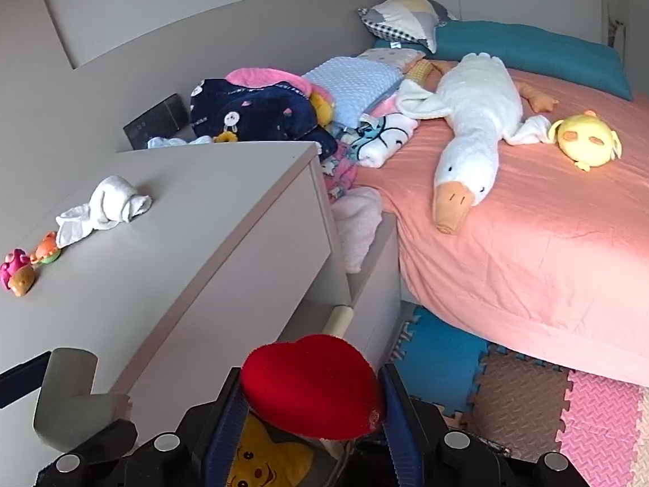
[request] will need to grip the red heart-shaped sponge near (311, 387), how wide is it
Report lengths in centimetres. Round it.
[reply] About 4 centimetres
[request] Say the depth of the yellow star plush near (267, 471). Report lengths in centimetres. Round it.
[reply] About 78 centimetres
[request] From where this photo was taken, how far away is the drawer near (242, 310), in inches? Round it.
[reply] About 14 inches
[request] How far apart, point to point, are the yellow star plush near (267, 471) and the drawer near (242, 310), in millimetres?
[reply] About 605 millimetres
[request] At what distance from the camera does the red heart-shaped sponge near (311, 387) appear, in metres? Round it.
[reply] About 0.10 metres
